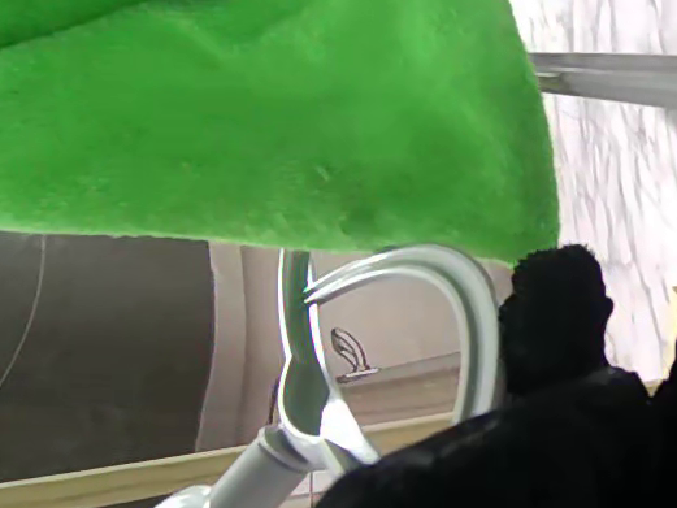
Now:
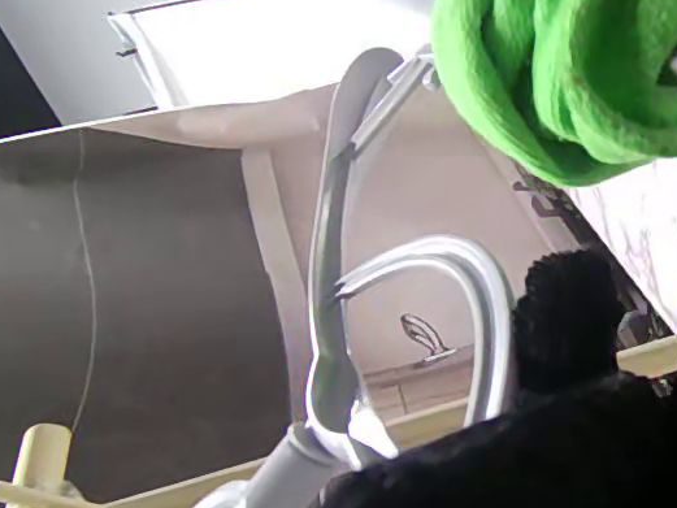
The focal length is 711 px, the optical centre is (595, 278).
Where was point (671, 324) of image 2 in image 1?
hidden
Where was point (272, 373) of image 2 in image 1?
[196, 371]
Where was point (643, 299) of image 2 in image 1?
hidden
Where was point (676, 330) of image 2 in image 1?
hidden
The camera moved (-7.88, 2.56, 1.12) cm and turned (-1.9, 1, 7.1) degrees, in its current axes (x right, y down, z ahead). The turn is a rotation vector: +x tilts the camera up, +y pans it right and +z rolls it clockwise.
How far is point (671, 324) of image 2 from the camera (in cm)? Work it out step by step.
In image 1: hidden, so can't triangulate
Depth by eye ≈ 63.7 cm
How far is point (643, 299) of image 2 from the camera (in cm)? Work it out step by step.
In image 1: hidden, so can't triangulate
Depth by eye ≈ 68.7 cm
